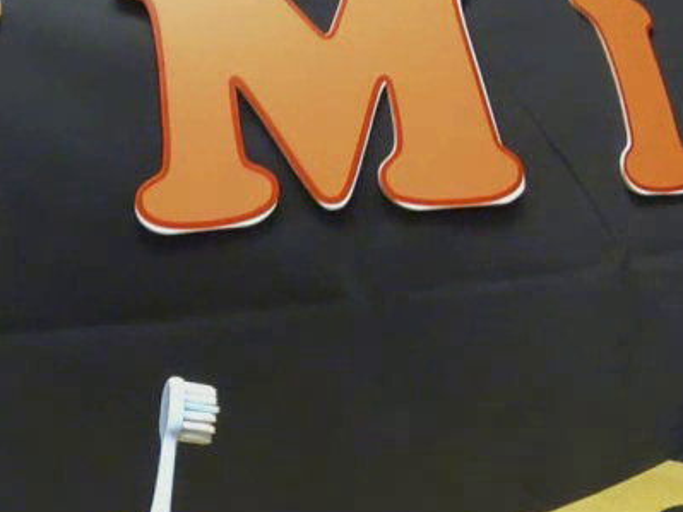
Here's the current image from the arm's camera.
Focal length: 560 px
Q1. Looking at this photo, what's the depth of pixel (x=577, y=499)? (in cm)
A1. Pixel (x=577, y=499) sits about 58.4 centimetres away.

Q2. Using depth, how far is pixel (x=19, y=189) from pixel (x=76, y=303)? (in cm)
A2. I'd say 12.9 centimetres.

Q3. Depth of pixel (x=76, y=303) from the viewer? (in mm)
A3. It's roughly 425 millimetres from the lens.

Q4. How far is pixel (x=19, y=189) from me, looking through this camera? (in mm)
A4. About 416 millimetres from the camera.

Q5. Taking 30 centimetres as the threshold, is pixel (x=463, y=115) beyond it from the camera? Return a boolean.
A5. true

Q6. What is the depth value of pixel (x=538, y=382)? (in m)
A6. Around 0.560 metres.

